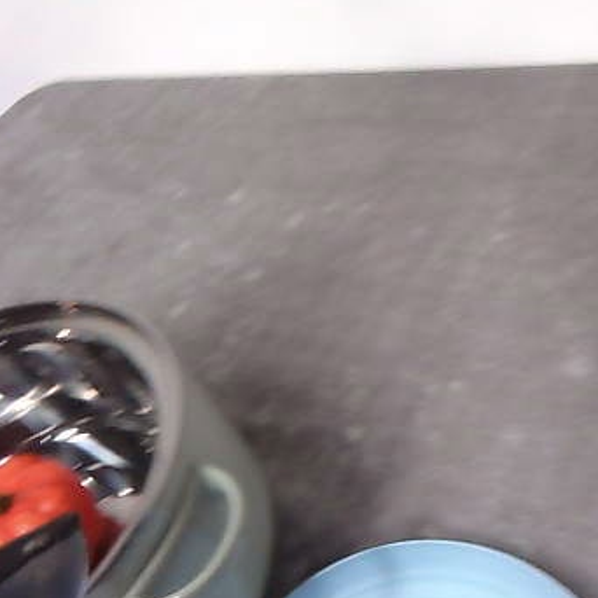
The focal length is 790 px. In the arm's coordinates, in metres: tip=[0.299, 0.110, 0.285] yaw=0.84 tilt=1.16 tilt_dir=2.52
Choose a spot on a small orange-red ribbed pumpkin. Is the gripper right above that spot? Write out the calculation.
Small orange-red ribbed pumpkin: at (14, 506)
Going straight down, the gripper lands: below the image
Error right in the image ~ -0.213 m
Error up in the image ~ 0.154 m
Image right, in the arm's axes = (cos(yaw), sin(yaw)) = (cos(0.84), sin(0.84)) = (0.667, 0.745)
Image up, in the arm's axes = (-sin(yaw), cos(yaw)) = (-0.745, 0.667)
Move = error right * image right + error up * image up = -0.213 * (0.667, 0.745) + 0.154 * (-0.745, 0.667) = (-0.257, -0.056) m
Target = tip + move = (0.299, 0.110) + (-0.257, -0.056) = (0.042, 0.054) m
Length of the move = sqrt((-0.257)**2 + (-0.056)**2) = 0.263 m
Lined up (within 0.02 m)? 0.263 >= 0.02, so no
